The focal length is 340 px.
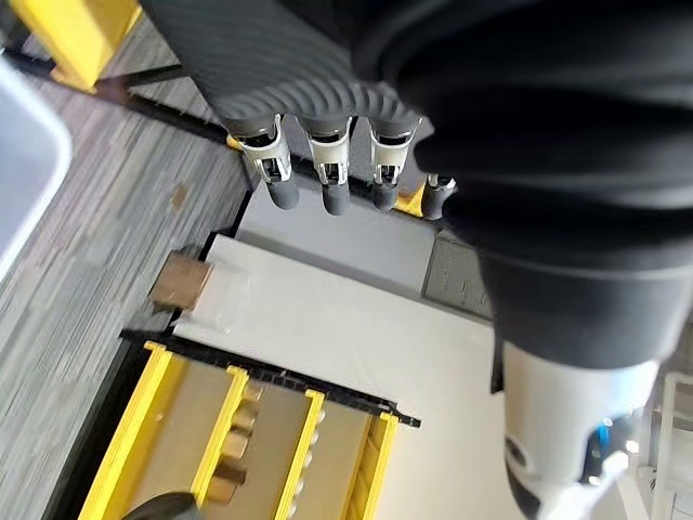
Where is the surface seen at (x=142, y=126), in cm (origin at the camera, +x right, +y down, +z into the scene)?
(-66.1, -47.8, 107.0)

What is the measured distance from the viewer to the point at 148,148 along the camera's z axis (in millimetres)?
1127

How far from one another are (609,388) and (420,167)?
63 millimetres

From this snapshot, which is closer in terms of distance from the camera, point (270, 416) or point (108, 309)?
point (108, 309)

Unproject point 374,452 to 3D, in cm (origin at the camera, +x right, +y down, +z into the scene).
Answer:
(8.7, 75.1, 148.0)

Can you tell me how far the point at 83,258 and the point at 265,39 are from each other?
116.8 centimetres

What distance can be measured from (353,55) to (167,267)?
1525 mm

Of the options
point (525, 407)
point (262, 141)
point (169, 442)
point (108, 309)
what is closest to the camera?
point (525, 407)

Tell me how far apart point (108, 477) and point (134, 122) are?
1.15 meters

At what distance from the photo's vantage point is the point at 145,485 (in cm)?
130.9

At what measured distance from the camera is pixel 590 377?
73 millimetres

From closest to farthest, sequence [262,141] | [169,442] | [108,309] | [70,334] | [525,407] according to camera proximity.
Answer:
1. [525,407]
2. [262,141]
3. [70,334]
4. [108,309]
5. [169,442]

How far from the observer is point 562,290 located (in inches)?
2.62

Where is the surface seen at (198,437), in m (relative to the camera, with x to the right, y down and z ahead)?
(-0.627, 0.639, 1.383)

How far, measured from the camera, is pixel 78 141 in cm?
86.2

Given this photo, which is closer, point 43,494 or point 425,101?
point 425,101

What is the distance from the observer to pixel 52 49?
22.33 inches

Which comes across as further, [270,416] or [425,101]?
[270,416]

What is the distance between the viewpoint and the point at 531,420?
0.09 metres

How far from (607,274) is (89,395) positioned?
1.48m

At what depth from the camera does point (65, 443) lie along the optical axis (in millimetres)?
1087

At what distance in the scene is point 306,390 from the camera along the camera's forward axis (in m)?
1.38

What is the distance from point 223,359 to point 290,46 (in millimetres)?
1449
